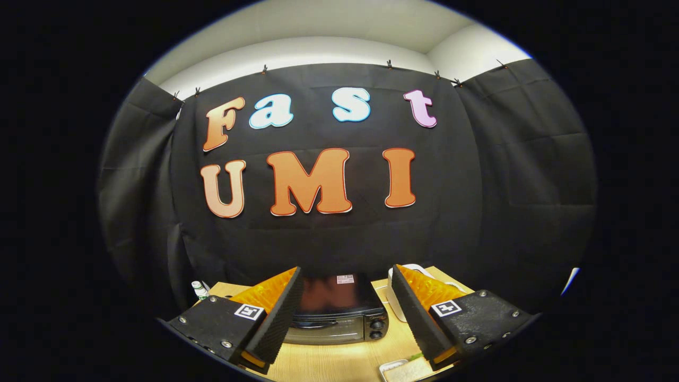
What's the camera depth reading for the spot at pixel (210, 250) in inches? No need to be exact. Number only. 28
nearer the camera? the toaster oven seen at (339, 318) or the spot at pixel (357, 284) toaster oven seen at (339, 318)
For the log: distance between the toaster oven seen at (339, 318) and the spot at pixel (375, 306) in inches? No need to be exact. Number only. 3
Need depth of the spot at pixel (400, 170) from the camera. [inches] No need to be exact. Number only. 29
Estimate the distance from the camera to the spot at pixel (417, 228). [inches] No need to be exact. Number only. 30
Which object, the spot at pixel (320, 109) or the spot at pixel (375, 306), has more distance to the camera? spot at pixel (320, 109)
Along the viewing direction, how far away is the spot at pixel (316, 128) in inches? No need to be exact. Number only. 28
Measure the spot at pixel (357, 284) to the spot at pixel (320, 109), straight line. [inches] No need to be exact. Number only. 32
